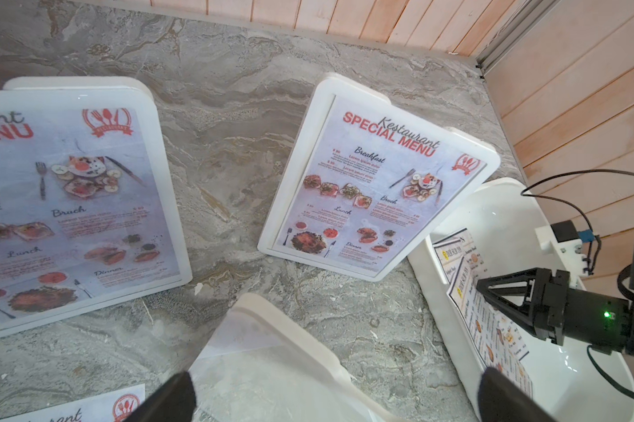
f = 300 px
sideways offset the white plastic menu holder seen at column 379, row 172 vs gripper
Tell me briefly. For the white plastic menu holder seen at column 379, row 172: 39 mm to the right.
What depth does the camera see the white plastic menu holder seen at column 379, row 172 at? Tell me briefly. I'd estimate 263 mm.
